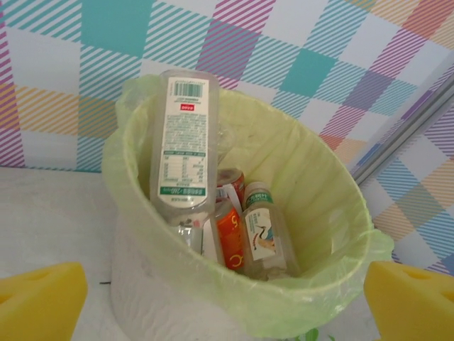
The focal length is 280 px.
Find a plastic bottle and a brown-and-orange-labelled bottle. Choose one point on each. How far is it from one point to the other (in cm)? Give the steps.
Plastic bottle: at (183, 172), depth ≈ 24.6 cm
Brown-and-orange-labelled bottle: at (229, 223), depth ≈ 35.7 cm
Difference across the image ≈ 7.9 cm
Depth difference = 35.7 − 24.6 = 11.1 cm
Total distance = √(difference across the image² + depth difference²) = √(7.9² + 11.1²) = 13.6 cm
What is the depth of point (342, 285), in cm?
21.0
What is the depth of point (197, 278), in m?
0.191
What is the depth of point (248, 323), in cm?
21.3
